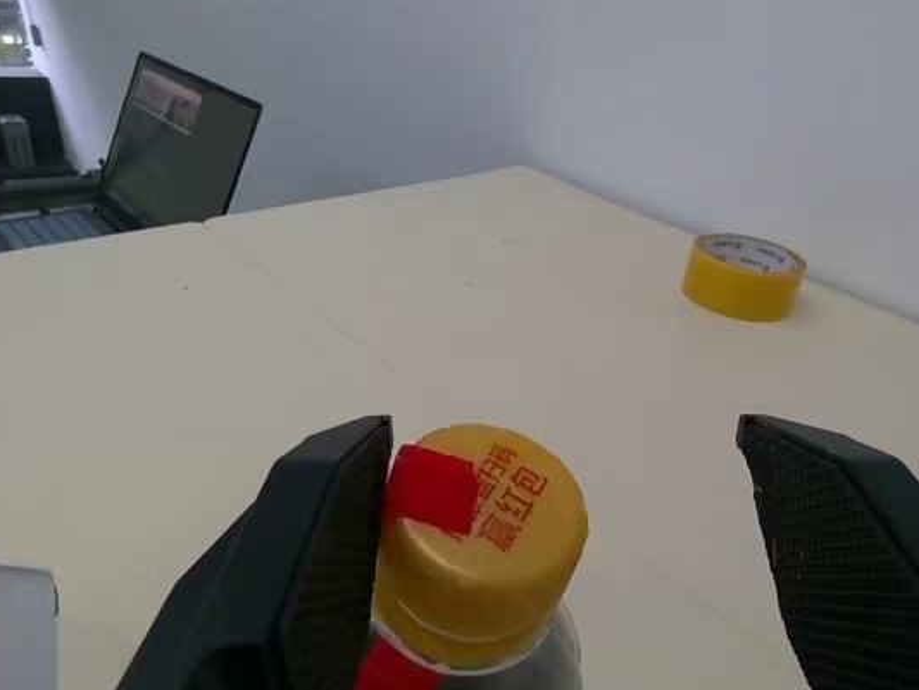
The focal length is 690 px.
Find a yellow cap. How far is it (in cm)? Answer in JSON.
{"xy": [468, 601], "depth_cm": 9.4}
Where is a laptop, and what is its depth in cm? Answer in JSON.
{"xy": [185, 130], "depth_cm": 87.0}
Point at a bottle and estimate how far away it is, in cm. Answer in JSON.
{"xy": [473, 664], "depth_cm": 10.4}
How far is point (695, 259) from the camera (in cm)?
57.5
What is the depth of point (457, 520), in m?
0.09
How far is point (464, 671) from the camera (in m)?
0.11
